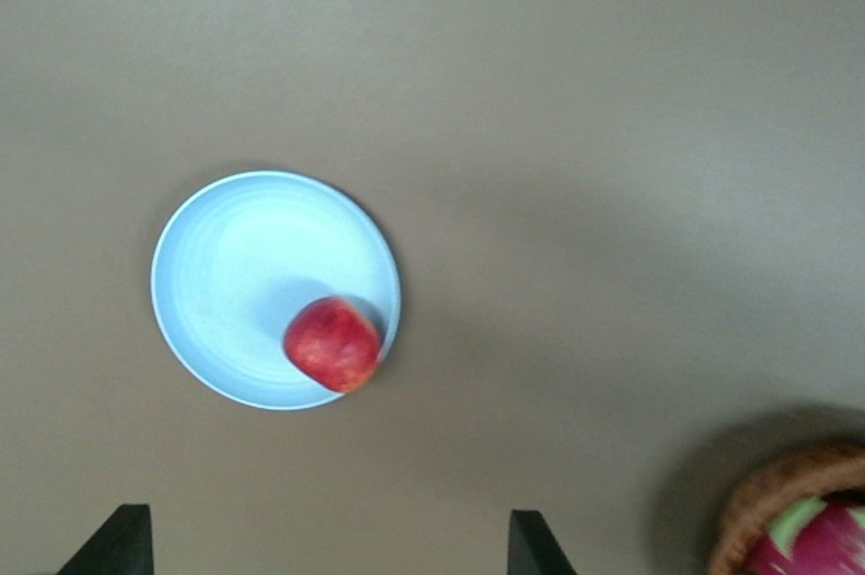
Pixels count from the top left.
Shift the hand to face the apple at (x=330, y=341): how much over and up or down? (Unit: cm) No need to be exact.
2 centimetres to the left and 2 centimetres up
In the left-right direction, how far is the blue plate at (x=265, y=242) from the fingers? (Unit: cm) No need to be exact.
7 centimetres to the left
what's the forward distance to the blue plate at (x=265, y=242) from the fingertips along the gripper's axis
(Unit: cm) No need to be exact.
33 centimetres
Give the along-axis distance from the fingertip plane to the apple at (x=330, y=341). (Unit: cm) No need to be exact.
29 centimetres
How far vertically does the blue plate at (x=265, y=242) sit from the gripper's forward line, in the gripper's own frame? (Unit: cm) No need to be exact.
9 centimetres up
